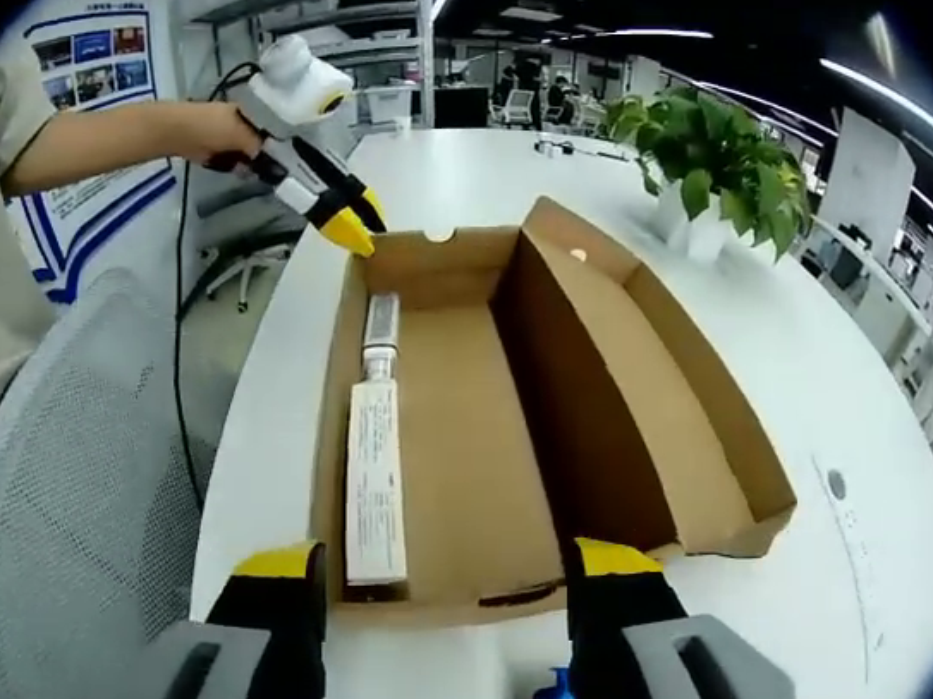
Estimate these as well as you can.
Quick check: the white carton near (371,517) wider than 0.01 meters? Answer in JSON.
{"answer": true}

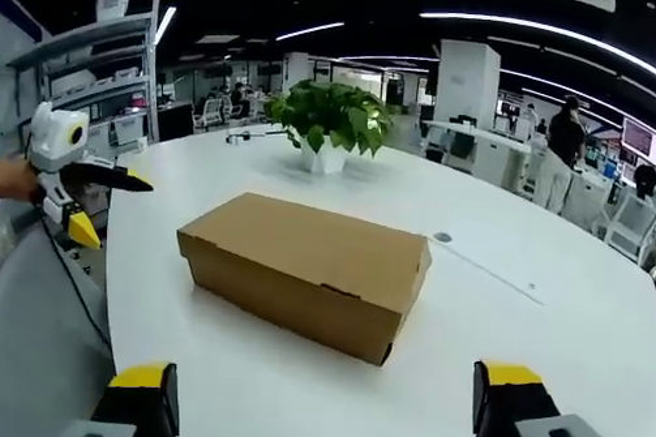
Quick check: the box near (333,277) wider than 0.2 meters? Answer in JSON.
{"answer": false}

